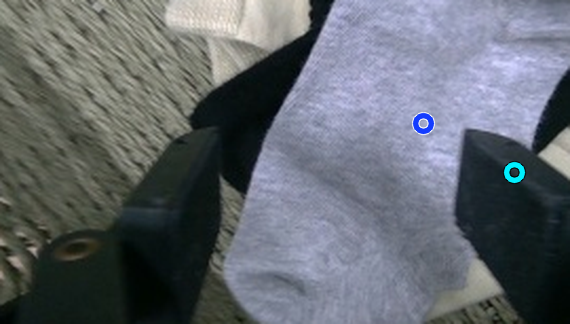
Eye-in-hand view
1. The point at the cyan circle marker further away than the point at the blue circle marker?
Nope.
